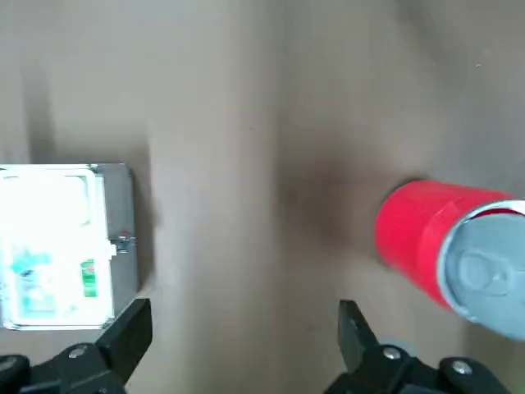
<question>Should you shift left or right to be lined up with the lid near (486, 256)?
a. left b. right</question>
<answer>b</answer>
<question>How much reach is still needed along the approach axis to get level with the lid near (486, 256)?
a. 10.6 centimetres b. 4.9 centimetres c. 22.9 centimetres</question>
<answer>c</answer>
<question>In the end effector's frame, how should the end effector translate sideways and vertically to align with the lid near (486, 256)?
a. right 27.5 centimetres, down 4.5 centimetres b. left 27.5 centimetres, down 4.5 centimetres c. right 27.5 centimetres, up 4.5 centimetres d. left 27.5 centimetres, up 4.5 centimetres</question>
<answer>a</answer>
